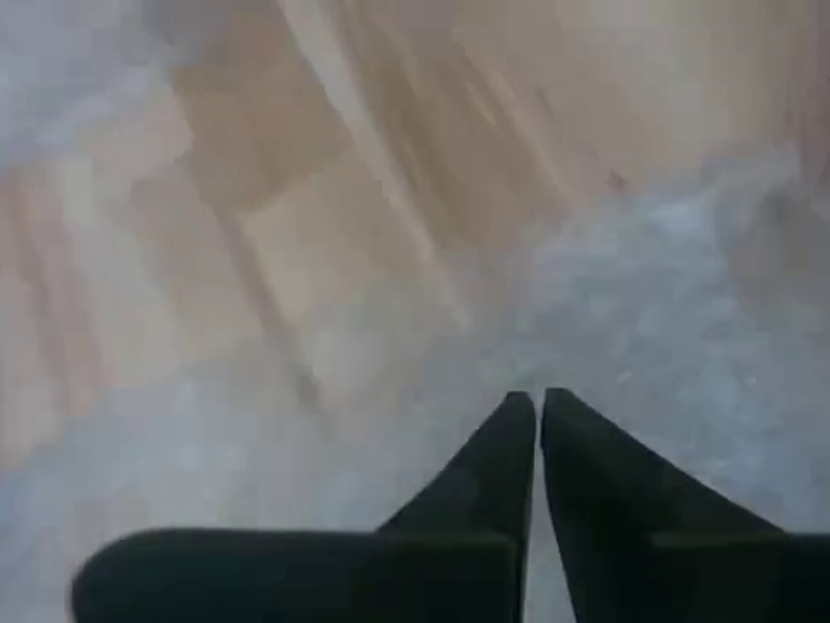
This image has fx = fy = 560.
**For the next grasp on the bubble wrap @ 652,329, shift left or shift right?**
right

**How far away along the pointing direction is the bubble wrap @ 652,329 from the gripper fingertips?**
approximately 1.7 in

